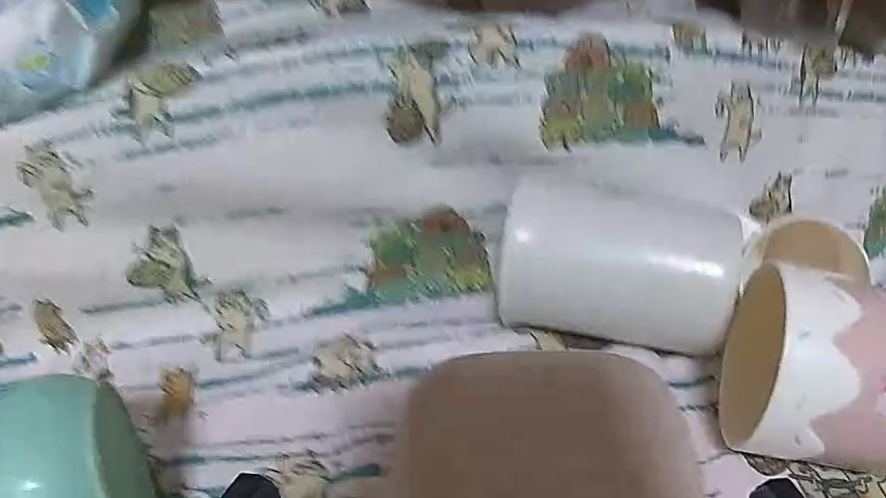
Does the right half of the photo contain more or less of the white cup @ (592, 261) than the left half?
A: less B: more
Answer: B
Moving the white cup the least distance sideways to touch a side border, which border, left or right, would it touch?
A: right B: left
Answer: A
